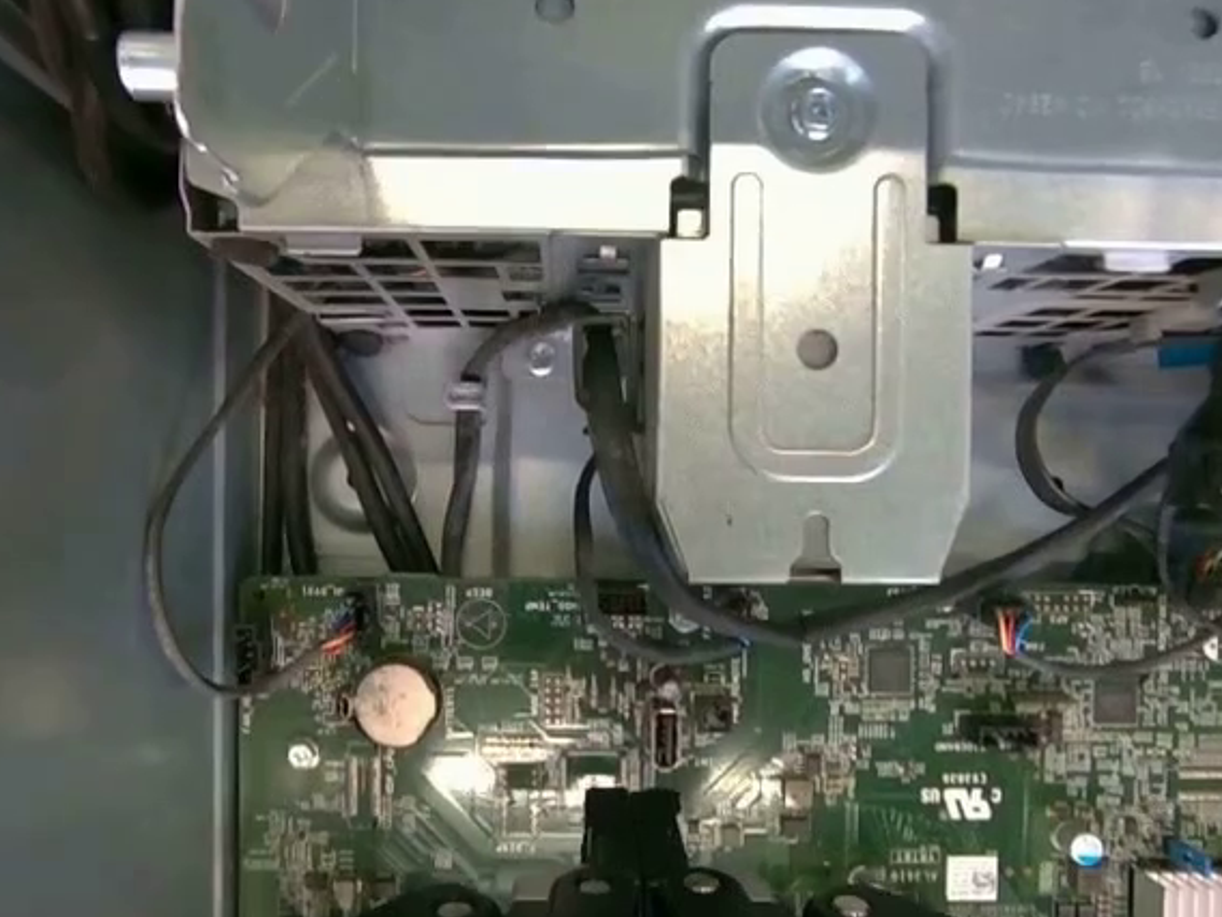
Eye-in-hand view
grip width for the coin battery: 20 millimetres
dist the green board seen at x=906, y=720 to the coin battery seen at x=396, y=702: 127 millimetres
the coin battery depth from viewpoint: 206 millimetres
